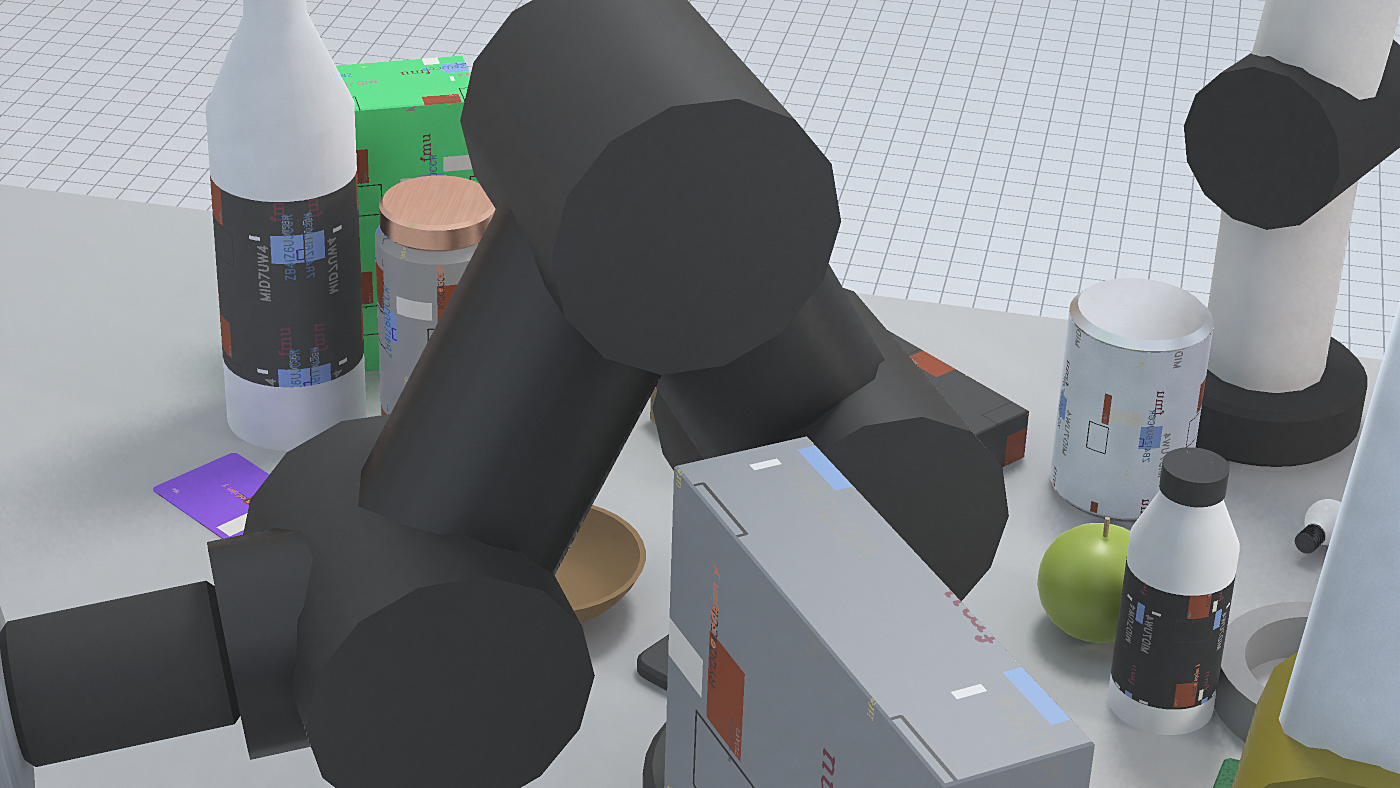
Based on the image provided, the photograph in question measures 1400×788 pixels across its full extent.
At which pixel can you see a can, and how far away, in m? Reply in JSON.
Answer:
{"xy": [1127, 392], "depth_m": 1.352}

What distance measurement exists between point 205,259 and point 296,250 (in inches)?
10.28

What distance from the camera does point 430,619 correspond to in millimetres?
941

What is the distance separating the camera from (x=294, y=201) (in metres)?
1.354

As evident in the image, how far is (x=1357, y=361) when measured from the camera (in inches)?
58.23

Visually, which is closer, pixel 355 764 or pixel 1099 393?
pixel 355 764

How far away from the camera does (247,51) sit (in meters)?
1.332

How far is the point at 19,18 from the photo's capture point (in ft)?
12.577

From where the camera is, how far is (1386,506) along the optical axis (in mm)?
876

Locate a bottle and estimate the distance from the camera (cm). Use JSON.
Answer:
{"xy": [1176, 599], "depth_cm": 120.3}

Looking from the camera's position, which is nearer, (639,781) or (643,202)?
(643,202)

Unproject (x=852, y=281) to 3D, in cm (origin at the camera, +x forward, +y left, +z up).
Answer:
(322.8, -18.5, 13.7)

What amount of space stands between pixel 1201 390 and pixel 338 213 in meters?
0.456

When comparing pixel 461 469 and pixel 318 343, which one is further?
pixel 318 343

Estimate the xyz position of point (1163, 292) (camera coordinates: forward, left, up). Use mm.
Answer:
(1384, -242, 53)

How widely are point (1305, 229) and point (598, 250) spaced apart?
0.594 metres

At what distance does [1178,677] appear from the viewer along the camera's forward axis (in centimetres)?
122.5

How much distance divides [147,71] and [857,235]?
3.476ft

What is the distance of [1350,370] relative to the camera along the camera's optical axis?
1470 mm
